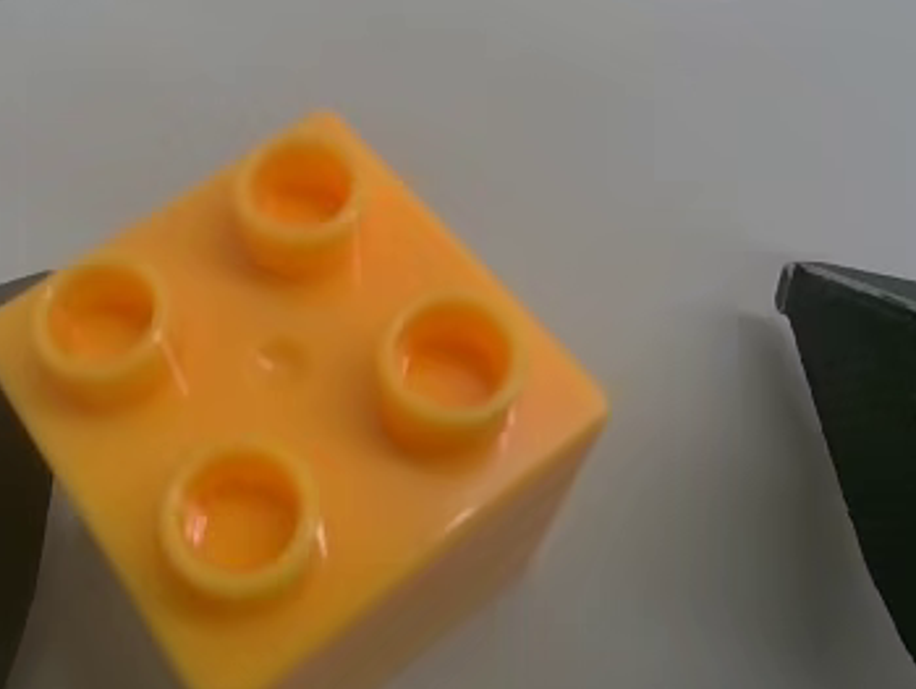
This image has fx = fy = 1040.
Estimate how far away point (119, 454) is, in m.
0.072
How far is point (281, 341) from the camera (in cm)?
7.7
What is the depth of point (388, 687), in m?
0.091
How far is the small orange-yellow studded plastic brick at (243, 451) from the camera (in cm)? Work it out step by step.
Real span ≈ 3.4 cm
Edges: (108, 560), (478, 264)
Apparent span = √((478 − 108)² + (560 − 264)²) = 474 px
Distance from the camera = focal length × real span / apparent span = 1040 × 3.4 / 474 = 7.5 cm
